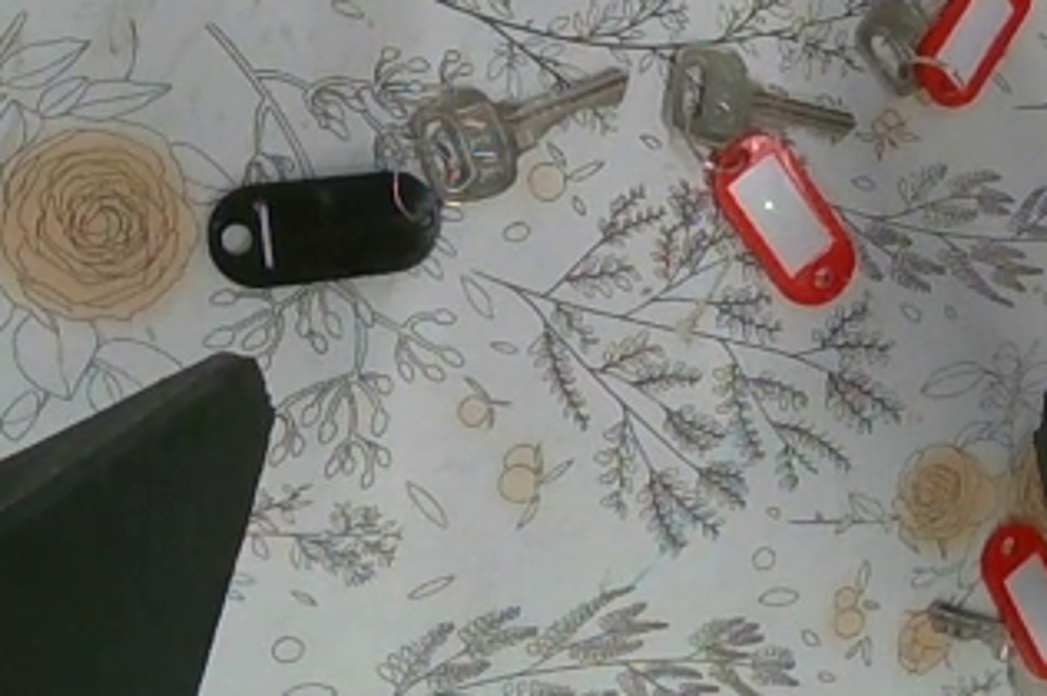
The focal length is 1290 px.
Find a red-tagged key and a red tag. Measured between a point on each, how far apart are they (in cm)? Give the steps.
Red-tagged key: at (1025, 575), depth ≈ 35.6 cm
Red tag: at (767, 190), depth ≈ 31.6 cm
Offset across the image ≈ 12.9 cm
Depth offset = 35.6 - 31.6 = 4.0 cm
Straight-line distance = √(offset across the image² + depth offset²) = √(12.9² + 4.0²) = 13.5 cm
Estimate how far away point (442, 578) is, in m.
0.288
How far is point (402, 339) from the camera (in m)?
0.283
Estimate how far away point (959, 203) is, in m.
0.346
